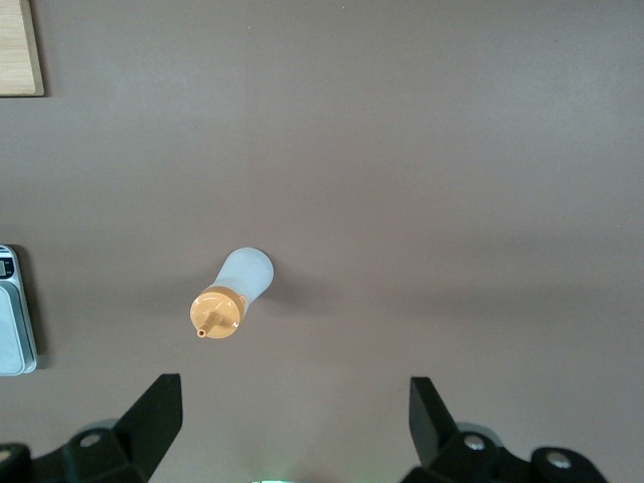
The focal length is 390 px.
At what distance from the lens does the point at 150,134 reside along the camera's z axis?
0.520 metres

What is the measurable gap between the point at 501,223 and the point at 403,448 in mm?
384

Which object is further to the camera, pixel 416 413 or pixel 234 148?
pixel 234 148

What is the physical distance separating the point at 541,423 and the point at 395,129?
498 mm

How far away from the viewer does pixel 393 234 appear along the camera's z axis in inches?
21.09

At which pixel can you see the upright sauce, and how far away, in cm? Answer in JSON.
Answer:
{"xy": [234, 295], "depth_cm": 40.9}

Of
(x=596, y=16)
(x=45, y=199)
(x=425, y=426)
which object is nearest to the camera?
(x=425, y=426)

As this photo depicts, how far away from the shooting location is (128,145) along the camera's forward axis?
0.525 meters

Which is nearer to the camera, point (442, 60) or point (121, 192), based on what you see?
point (442, 60)

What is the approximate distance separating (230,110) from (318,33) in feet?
0.479

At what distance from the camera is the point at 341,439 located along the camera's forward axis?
24.40 inches

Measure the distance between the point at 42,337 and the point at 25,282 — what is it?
9.2 centimetres

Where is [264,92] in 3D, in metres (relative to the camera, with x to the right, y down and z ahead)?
(-0.078, -0.195, 0.500)

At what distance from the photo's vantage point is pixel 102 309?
585mm

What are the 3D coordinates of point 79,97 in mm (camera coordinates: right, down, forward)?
(-325, -195, 513)

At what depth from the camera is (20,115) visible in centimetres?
52.3

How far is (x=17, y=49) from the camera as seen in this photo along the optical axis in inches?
19.35

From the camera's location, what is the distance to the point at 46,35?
1.629 ft
